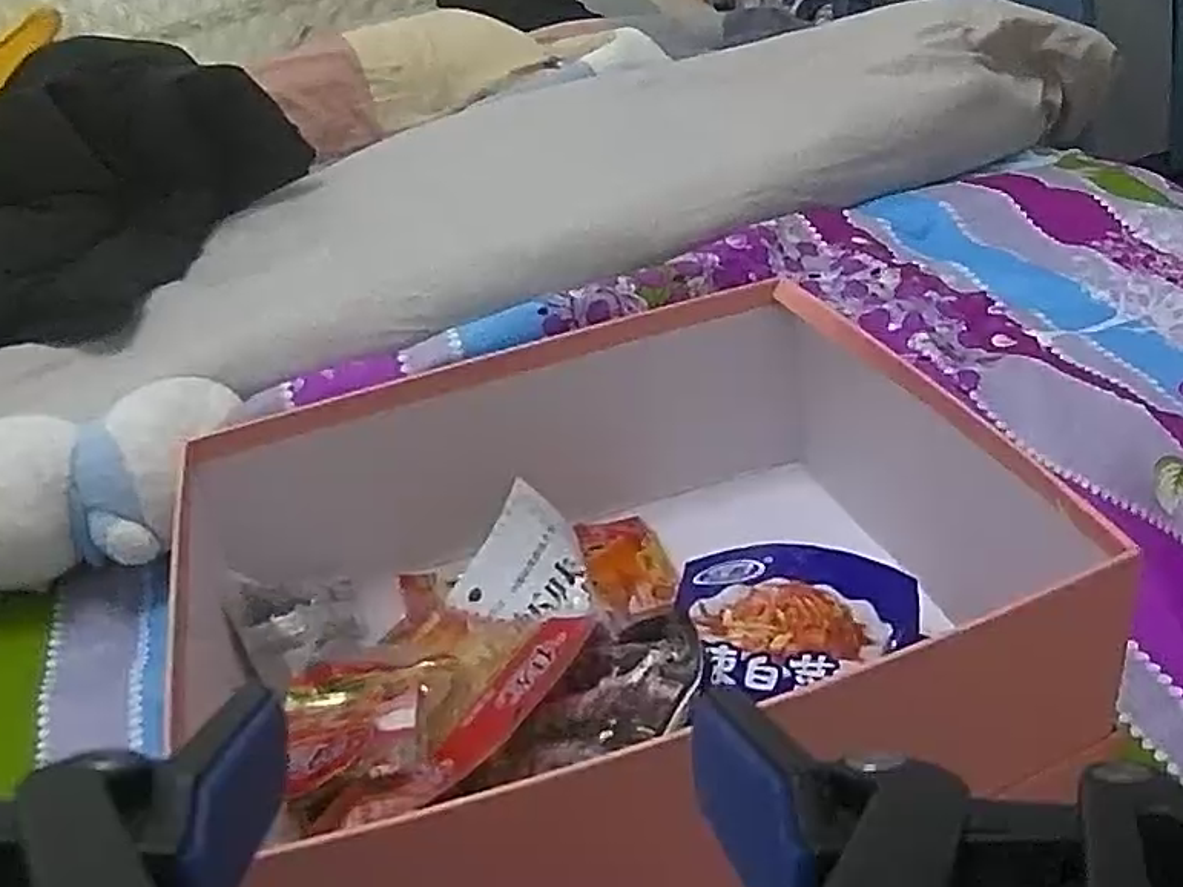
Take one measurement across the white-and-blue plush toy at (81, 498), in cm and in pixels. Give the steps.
Real size ≈ 8.6 cm
Endpoints: (63, 421), (97, 560)
Size in pixels = √((97 − 63)² + (560 − 421)²) = 143 px
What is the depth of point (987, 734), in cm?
35.1
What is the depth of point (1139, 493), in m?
0.499
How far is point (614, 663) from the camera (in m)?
0.420
